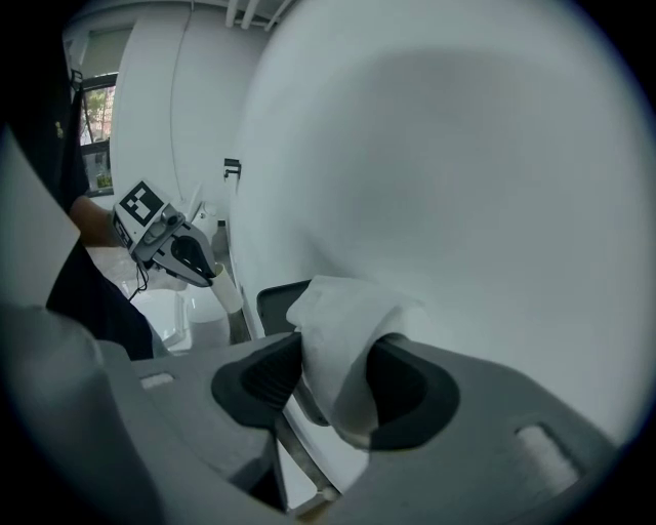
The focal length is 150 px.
**Camera-wise, the spot at x=297, y=249 or the spot at x=440, y=238, which is closer?**
The spot at x=440, y=238

**the depth at the spot at x=405, y=356? Roughly is fine.**
70mm

**Tell me which of the spot at x=312, y=124 and the spot at x=338, y=145 sits nearer to the lens.**
The spot at x=338, y=145

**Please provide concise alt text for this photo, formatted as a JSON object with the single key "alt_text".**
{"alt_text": "Wide-angle view from a grey gripper holding a soft white item beside a white wall, while a person in dark clothing on the left uses a second gripper."}

**Which has the larger depth value, the point located at x=274, y=307 or the old tube located at x=226, y=289?**
The old tube

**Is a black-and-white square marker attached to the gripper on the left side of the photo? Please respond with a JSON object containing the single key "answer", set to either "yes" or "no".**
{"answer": "yes"}

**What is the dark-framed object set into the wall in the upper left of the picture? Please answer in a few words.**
A window

